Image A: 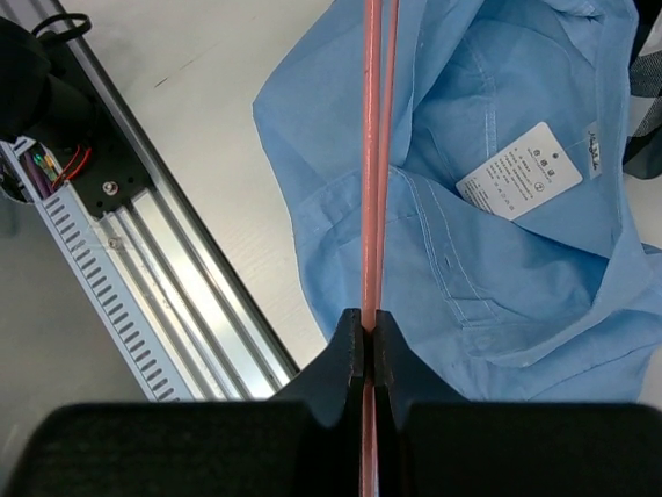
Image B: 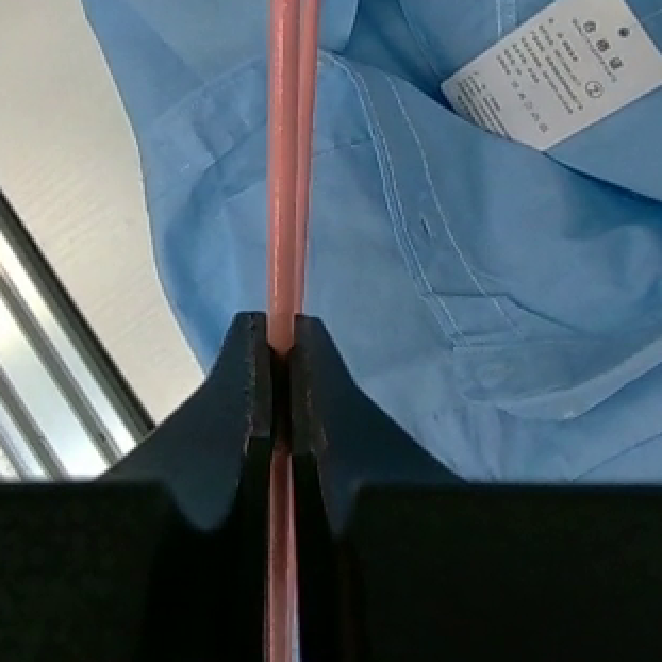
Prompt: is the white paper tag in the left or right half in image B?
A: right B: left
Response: A: right

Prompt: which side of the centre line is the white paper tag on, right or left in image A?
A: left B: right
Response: B: right

